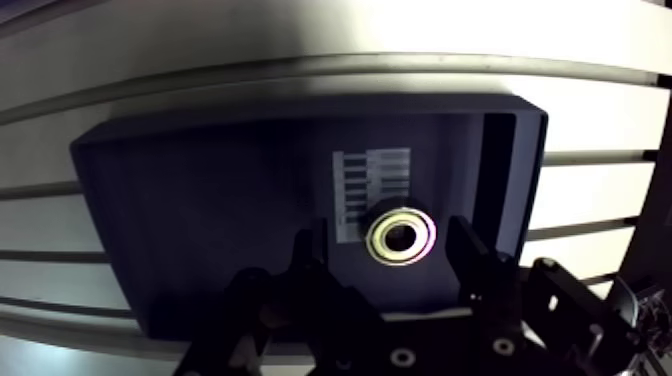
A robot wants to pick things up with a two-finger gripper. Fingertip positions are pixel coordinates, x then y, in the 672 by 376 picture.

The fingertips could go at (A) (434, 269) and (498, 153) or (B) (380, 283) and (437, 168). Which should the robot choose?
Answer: B

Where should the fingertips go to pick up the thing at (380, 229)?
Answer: [[374, 273], [422, 175]]

